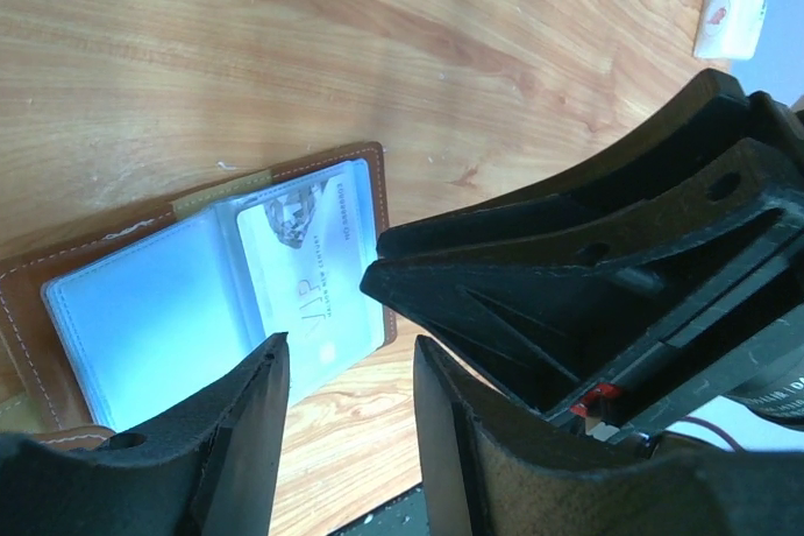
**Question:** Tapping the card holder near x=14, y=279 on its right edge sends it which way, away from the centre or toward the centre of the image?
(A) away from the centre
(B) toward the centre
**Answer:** (A)

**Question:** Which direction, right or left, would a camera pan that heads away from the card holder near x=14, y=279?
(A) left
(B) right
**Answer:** (B)

